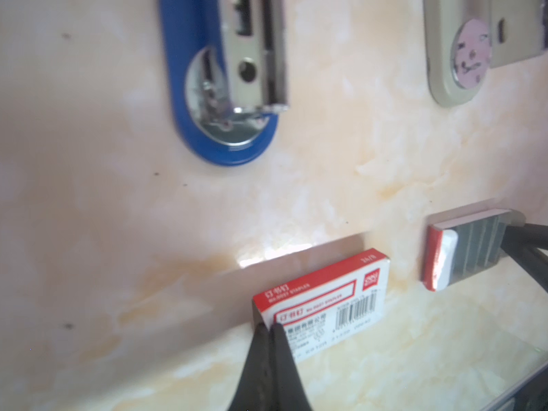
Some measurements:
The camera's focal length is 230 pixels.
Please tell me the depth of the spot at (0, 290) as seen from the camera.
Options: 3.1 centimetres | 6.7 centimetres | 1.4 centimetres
6.7 centimetres
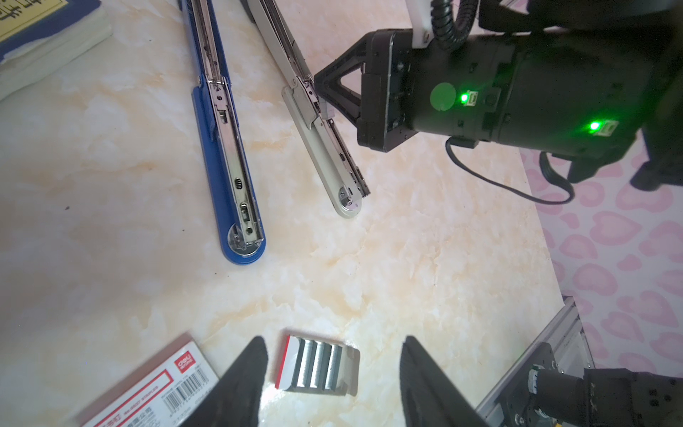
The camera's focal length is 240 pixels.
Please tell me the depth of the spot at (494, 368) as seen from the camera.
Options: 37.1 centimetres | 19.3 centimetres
37.1 centimetres
